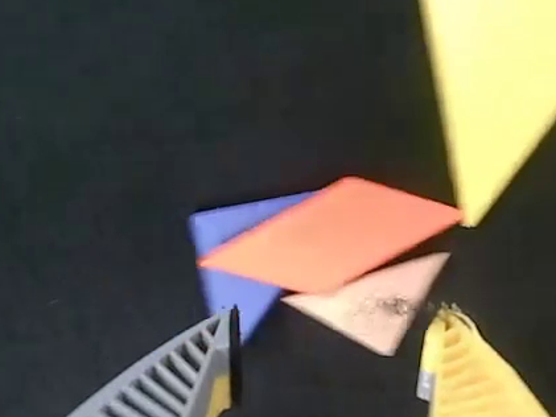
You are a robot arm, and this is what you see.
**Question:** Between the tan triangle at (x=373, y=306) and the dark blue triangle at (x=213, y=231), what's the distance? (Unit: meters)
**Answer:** 0.051

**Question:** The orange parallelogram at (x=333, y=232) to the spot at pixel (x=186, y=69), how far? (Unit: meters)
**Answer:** 0.068

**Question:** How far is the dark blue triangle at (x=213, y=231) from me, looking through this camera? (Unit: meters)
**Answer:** 0.177

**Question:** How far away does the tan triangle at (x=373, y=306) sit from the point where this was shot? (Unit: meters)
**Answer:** 0.172

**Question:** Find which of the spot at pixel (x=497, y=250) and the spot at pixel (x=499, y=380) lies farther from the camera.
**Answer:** spot at pixel (x=497, y=250)

